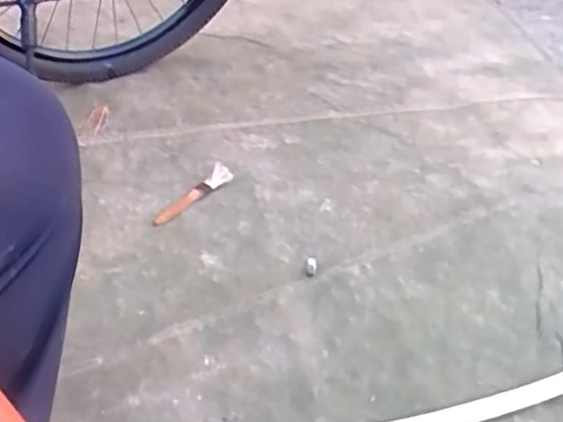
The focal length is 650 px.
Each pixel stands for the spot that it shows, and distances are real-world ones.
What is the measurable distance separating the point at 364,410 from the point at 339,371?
0.06 meters

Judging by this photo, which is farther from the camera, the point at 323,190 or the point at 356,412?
the point at 323,190

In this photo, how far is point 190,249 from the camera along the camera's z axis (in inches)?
35.48

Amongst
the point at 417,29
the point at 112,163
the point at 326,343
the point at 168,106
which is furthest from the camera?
the point at 417,29

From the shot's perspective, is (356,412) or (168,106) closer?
(356,412)

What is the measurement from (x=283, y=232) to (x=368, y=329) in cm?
20.1

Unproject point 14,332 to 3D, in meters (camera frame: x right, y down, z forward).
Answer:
(-0.156, 0.071, 0.359)

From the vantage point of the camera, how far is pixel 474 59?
131.8 cm

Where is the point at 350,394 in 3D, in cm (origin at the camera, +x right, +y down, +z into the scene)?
(7.5, 20.4, 73.8)

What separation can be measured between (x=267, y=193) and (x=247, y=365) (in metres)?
0.32

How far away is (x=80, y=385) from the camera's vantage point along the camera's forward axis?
2.348ft

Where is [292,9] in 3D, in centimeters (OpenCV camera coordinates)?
(1.8, -43.6, 148.9)

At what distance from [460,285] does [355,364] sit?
0.652 ft

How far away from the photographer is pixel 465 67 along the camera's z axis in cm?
130.4

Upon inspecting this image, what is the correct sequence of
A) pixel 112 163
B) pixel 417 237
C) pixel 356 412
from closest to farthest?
pixel 356 412 < pixel 417 237 < pixel 112 163

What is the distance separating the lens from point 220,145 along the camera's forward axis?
1102 millimetres

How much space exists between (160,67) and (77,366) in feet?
2.35

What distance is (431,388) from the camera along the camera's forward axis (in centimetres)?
74.1

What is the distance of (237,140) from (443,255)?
0.39 m

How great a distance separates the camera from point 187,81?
1.29 m

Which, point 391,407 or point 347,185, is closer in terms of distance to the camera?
point 391,407

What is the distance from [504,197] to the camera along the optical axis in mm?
1016

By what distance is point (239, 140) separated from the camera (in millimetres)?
1114
